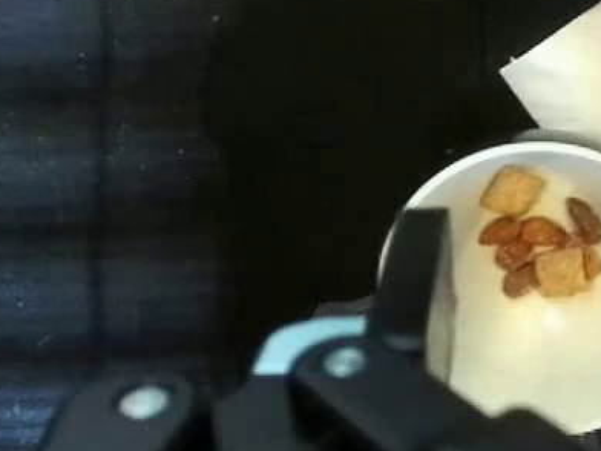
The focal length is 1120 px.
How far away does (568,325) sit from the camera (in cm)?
43.5

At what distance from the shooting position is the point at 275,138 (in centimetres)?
46.0

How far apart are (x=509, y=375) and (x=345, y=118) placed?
0.389ft

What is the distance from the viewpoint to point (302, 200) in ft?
1.533

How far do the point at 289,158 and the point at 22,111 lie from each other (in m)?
0.107

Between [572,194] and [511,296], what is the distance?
1.93 inches

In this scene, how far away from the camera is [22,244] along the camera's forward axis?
503 millimetres

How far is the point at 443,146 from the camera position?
0.444 metres

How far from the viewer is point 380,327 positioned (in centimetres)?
12.8

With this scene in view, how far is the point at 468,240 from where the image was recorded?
434 mm

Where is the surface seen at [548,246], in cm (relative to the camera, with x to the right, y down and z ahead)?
(9.5, 0.9, 43.1)

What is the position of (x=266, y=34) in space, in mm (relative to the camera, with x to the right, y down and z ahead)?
(-13, -74, 444)

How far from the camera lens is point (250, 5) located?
0.441 meters

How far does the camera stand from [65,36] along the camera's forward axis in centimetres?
46.2

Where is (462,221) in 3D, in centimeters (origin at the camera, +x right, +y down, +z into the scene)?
(6.1, -0.1, 42.5)
